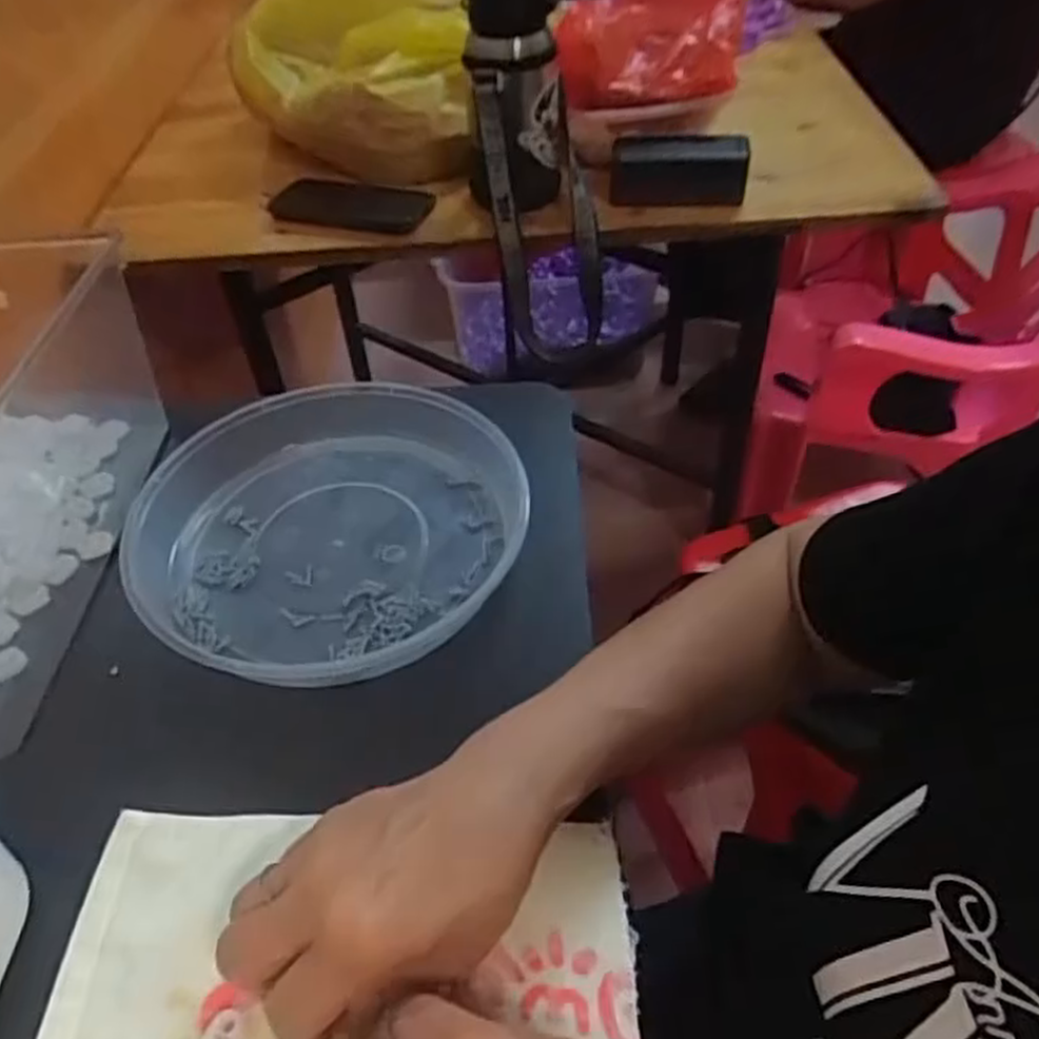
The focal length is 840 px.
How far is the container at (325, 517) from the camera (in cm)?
51.4
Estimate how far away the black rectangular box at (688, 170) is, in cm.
81.4
